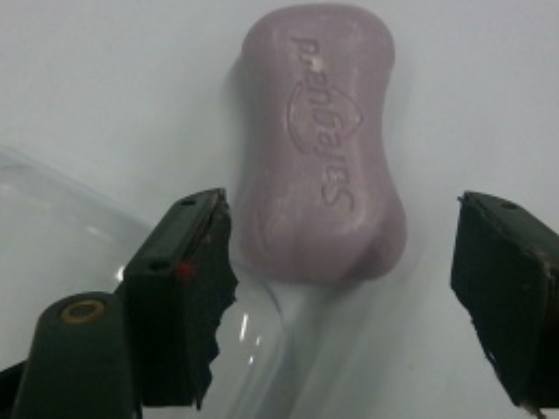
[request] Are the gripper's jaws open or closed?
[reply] They are open
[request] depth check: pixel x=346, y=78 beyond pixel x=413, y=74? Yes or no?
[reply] no
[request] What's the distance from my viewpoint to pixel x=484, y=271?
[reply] approximately 3.4 inches
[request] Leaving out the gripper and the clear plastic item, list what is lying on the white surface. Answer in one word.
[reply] Soap
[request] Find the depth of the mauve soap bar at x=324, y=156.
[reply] approximately 5.2 inches
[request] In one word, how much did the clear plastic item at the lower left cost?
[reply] Unknown
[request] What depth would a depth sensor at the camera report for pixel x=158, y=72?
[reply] approximately 7.1 inches
